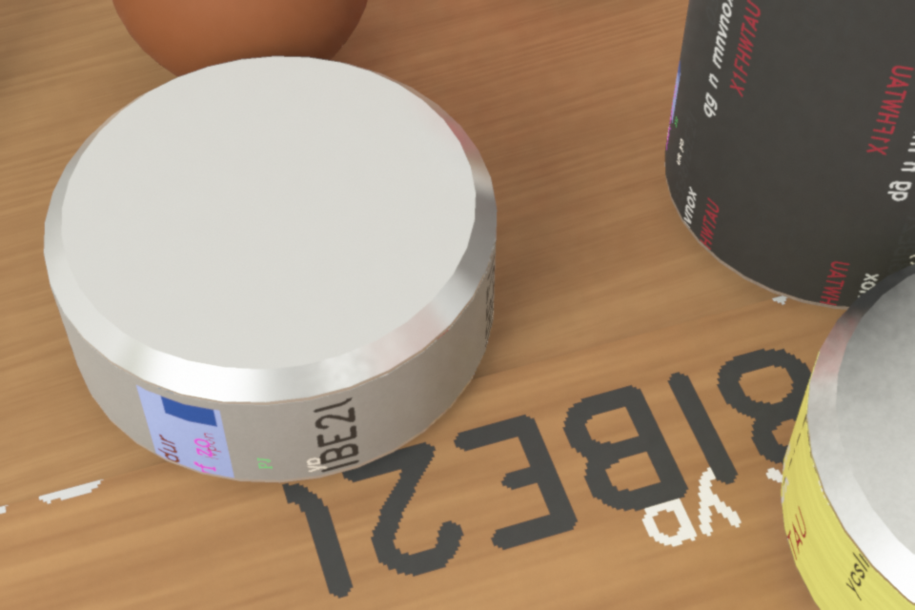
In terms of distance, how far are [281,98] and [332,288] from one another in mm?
49

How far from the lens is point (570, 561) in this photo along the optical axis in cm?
28.0

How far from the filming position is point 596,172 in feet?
1.11

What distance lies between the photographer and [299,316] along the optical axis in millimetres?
270

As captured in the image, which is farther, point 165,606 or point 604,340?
point 604,340

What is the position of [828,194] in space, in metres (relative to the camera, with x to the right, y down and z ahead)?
(0.069, -0.020, 0.285)

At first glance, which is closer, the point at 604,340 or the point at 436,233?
the point at 436,233

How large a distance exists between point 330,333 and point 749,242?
91 millimetres

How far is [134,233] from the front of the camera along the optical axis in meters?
0.28

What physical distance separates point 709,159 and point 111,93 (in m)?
0.14

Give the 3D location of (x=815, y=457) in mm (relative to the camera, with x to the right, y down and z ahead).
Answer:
(60, 25, 257)

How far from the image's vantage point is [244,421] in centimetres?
26.9

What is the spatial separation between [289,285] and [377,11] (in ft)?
0.39

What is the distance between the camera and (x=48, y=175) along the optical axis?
1.109ft

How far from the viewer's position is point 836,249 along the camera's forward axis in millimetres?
296

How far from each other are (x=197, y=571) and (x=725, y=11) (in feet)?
0.46

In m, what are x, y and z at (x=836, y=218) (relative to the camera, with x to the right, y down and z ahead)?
(0.072, -0.016, 0.289)

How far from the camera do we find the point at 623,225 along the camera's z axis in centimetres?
33.0

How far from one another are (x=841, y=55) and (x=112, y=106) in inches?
6.72

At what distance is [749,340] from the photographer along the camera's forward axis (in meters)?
0.31
